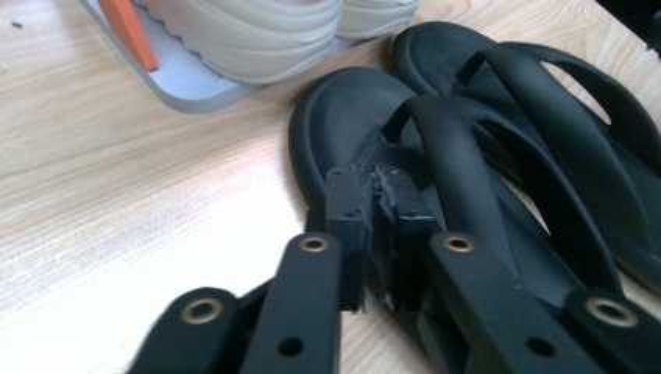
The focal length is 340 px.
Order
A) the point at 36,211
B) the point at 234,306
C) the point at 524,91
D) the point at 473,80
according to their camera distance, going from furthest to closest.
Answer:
the point at 473,80, the point at 524,91, the point at 36,211, the point at 234,306

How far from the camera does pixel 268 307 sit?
5.7 cm

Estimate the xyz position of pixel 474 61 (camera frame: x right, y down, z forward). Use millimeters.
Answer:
(94, -82, 221)

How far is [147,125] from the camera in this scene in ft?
0.610

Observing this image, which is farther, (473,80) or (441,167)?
(473,80)

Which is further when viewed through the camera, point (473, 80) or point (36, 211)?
point (473, 80)

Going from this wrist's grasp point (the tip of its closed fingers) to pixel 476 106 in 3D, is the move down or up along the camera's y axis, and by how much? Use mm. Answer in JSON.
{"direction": "up", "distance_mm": 44}

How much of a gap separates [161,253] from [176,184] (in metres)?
0.037

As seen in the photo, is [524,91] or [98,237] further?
[524,91]

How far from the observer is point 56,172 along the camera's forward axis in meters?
0.162

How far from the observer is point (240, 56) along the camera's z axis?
18.3cm

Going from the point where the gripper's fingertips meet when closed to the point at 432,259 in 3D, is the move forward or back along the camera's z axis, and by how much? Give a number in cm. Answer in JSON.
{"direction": "back", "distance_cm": 3.9}

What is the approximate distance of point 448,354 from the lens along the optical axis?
6.8 cm

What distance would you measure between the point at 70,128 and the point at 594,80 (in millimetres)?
337

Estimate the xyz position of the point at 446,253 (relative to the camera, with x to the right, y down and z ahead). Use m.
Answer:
(0.024, 0.014, 0.071)

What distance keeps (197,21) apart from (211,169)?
7.9cm

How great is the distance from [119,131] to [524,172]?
222 mm

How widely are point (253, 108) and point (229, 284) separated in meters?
0.108

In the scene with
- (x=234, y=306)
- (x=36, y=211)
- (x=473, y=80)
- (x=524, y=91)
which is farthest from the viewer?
(x=473, y=80)

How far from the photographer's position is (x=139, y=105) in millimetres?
190

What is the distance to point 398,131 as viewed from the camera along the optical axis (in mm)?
203

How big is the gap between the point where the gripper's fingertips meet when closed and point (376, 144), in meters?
0.097

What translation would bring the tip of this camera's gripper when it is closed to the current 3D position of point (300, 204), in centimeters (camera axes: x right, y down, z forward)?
(-2.7, 0.8, 7.8)

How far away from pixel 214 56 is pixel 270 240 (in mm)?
109

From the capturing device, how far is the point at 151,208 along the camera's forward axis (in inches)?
6.56

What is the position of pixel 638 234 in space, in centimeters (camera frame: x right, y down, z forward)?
(17.5, 2.7, 19.1)

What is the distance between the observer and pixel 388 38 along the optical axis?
0.920 ft
